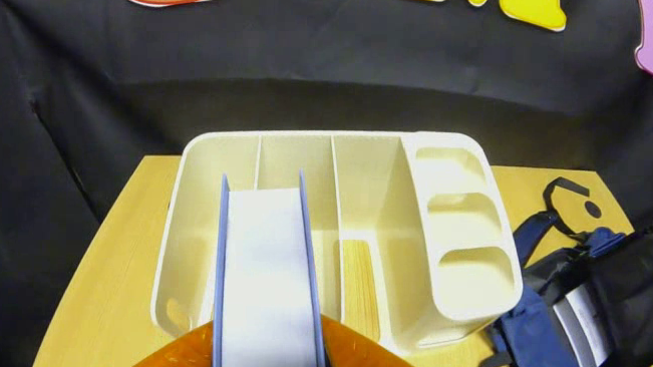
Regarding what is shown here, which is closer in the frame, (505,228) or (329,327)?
(329,327)

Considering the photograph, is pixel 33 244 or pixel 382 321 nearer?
pixel 382 321

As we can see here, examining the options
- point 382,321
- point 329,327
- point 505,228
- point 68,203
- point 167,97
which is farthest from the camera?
point 68,203

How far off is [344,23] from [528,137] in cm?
44.1

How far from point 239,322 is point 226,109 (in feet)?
1.588

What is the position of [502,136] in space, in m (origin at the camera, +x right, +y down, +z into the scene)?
(0.354, -0.104, 0.566)

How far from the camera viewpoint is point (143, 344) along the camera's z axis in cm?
29.8

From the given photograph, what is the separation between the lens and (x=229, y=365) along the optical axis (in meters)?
0.092

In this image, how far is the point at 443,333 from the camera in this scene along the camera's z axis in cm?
29.7

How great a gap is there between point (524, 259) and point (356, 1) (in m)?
0.511

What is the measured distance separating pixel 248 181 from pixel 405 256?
212 millimetres

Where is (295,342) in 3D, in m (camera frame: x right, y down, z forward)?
(-0.009, 0.066, 0.103)

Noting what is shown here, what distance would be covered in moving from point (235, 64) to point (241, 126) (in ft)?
0.431

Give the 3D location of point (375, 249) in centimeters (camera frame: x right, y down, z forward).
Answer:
(7.2, 10.5, 44.4)

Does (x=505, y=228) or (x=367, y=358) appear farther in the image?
(x=505, y=228)

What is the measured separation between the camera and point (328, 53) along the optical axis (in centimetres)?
46.5

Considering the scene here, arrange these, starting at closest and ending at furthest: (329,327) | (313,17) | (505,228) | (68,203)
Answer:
(329,327) < (505,228) < (313,17) < (68,203)

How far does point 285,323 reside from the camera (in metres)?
0.109

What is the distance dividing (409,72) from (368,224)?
0.282 m

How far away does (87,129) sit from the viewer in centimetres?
53.5

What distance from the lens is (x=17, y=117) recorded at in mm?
415

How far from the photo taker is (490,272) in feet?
0.945

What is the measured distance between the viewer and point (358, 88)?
50.5 centimetres
